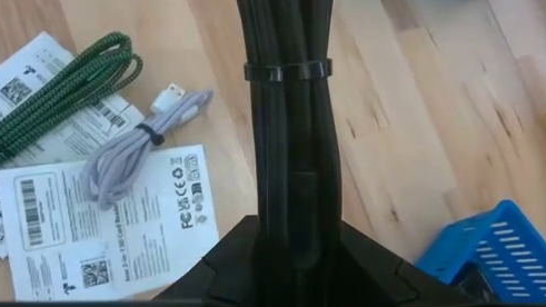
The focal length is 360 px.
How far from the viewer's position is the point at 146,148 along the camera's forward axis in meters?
0.211

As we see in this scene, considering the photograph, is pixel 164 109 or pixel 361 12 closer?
pixel 164 109

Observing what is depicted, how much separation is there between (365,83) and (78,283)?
258 mm

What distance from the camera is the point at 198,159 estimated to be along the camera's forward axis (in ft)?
0.756

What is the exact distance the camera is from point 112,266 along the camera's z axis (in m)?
0.198

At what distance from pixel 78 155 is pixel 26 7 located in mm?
114

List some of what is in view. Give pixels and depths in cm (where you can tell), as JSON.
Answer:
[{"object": "white printed cards", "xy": [111, 215], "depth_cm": 20.2}, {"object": "thin tie", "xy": [287, 72]}, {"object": "small grey cable", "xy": [127, 148]}, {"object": "green braided cord", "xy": [22, 110]}]

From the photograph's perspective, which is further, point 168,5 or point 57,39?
point 168,5

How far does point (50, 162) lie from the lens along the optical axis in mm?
208

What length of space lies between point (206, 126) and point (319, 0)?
0.196 meters

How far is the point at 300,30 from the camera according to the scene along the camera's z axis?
7.4cm

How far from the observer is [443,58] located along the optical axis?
0.348 m

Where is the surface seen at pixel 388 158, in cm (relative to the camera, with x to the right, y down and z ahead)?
(9.5, 0.4, 30.4)

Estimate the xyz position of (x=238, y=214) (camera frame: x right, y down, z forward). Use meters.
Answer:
(-0.025, 0.043, 0.253)

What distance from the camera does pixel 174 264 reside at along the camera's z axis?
21.3 cm

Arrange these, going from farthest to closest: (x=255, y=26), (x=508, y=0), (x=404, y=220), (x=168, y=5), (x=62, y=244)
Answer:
1. (x=508, y=0)
2. (x=404, y=220)
3. (x=168, y=5)
4. (x=62, y=244)
5. (x=255, y=26)

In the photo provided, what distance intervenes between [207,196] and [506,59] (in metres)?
0.335

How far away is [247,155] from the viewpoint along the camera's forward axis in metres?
0.266
